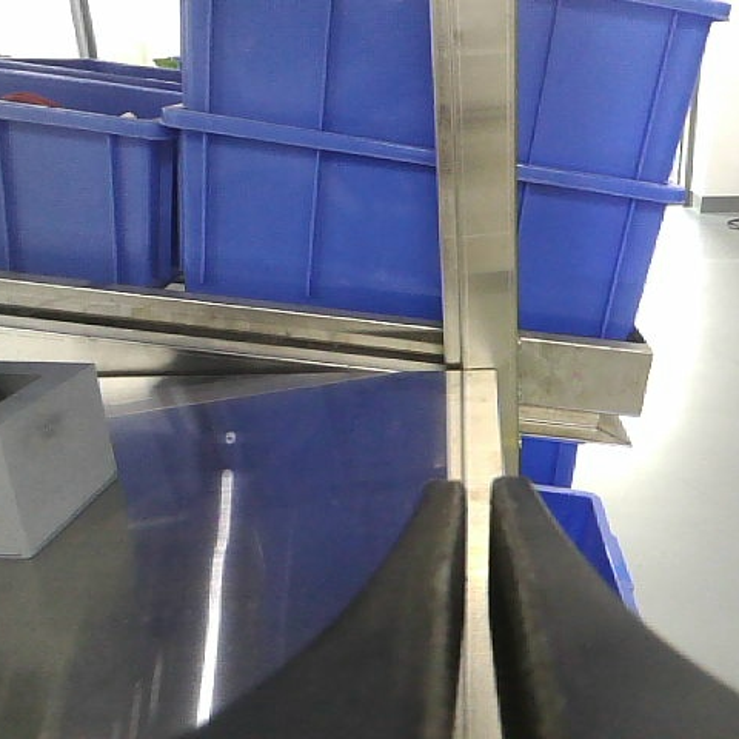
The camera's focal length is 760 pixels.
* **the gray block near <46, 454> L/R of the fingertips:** left
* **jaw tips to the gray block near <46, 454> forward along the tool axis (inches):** 11.1
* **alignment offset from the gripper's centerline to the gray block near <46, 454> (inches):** 9.3 left, 5.7 down
